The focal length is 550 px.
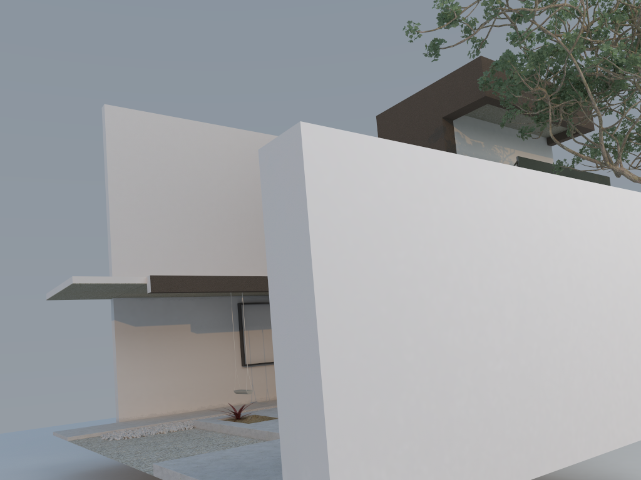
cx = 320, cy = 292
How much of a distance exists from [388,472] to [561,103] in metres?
6.99

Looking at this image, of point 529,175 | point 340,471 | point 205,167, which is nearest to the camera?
point 340,471

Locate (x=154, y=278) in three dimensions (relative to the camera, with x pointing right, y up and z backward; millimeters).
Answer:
(-2497, 207, -8335)

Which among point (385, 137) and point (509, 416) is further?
point (385, 137)

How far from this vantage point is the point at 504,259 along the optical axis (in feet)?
13.5

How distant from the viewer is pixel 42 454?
446 inches

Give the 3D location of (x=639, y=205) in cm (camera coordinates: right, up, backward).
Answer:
(320, 87, -555)

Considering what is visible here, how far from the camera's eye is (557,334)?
4.40 metres

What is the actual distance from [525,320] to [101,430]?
273 inches

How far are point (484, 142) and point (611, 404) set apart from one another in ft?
24.3

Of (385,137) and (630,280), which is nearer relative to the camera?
(630,280)

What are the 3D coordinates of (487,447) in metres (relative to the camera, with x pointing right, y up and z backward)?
(1.13, -1.05, -3.74)

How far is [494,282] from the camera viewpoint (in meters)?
4.01

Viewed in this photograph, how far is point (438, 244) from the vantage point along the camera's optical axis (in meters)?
3.71

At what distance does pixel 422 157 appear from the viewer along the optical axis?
3722 millimetres

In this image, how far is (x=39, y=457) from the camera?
36.0ft

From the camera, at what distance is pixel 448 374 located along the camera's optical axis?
3.60 metres

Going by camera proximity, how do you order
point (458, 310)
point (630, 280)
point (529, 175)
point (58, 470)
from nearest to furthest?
point (458, 310) < point (529, 175) < point (630, 280) < point (58, 470)

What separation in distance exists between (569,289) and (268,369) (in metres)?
7.79

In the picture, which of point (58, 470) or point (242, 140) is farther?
point (242, 140)

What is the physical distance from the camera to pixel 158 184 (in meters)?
10.6

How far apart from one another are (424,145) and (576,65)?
4261 millimetres

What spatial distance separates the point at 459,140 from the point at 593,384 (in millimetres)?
6955
